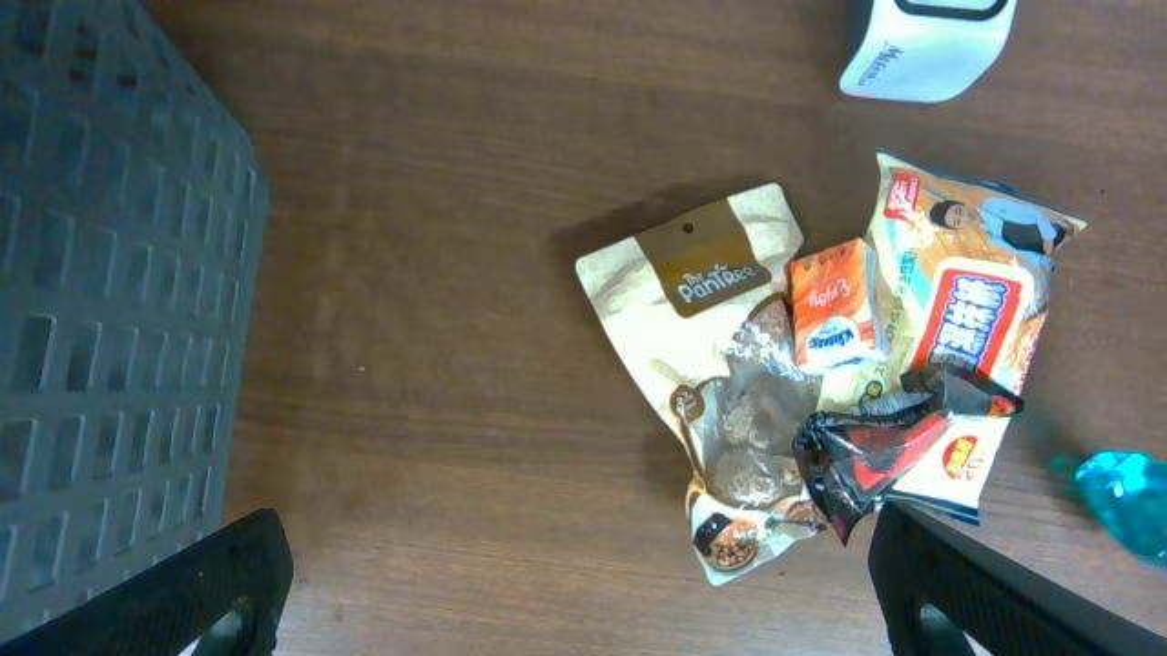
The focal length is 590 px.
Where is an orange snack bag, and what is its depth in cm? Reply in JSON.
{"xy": [841, 338], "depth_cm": 35.1}
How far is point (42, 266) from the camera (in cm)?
20.8
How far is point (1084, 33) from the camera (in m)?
0.44
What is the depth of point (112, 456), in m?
0.26
